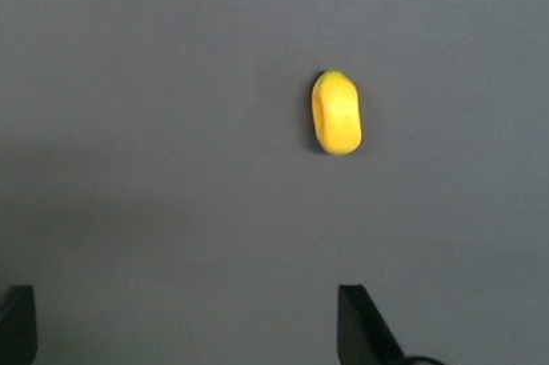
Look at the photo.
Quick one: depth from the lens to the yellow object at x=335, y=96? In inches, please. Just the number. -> 19.7
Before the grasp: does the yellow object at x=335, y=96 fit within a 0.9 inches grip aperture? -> No
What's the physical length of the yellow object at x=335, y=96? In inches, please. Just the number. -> 3.4
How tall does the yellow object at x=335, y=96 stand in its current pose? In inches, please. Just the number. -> 1.8
